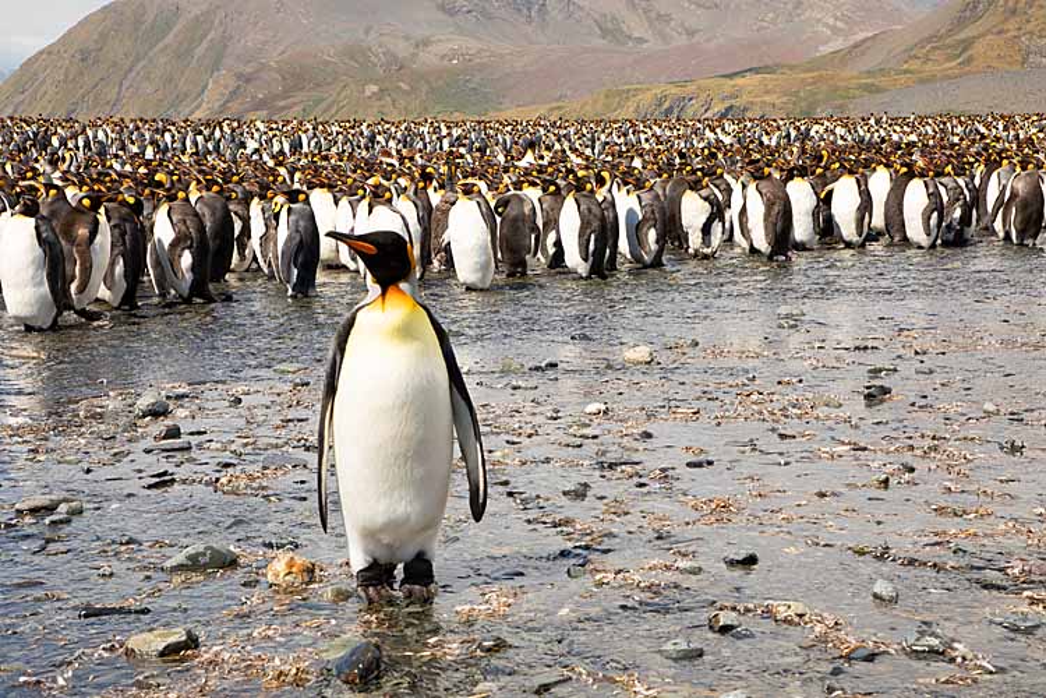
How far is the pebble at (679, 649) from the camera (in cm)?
410.5
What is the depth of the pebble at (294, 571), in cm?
488.7
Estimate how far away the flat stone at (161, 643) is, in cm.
416.8
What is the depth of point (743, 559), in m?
4.95
